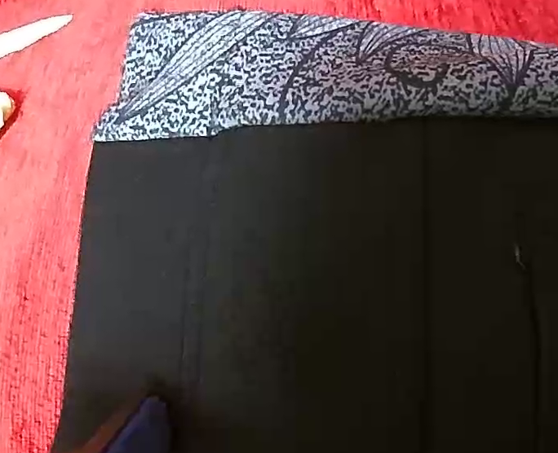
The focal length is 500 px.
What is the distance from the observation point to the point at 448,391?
108mm

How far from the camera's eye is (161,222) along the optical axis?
14.0 cm

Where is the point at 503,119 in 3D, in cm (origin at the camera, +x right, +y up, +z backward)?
(6.0, 3.0, -12.7)

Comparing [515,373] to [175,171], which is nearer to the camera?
[515,373]

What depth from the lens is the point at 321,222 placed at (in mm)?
128

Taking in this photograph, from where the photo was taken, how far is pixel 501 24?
15.2 centimetres

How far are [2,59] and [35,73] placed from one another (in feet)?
0.12

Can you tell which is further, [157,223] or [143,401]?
[157,223]

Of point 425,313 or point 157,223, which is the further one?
point 157,223

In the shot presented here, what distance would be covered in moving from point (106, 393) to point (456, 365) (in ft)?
0.29

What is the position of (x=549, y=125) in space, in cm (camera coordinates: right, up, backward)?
(7.4, 2.9, -12.5)

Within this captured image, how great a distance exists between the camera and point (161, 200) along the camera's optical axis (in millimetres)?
142

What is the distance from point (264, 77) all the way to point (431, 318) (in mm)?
79

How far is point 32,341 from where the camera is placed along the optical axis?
129 millimetres

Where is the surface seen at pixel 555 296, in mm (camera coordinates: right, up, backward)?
(68, -17, -111)

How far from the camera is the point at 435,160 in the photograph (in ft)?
0.42

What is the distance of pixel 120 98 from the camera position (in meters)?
0.15

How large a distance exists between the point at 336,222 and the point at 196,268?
0.128 ft

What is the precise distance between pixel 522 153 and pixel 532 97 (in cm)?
1.6

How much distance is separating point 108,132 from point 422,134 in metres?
0.10

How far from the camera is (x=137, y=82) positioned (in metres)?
0.15
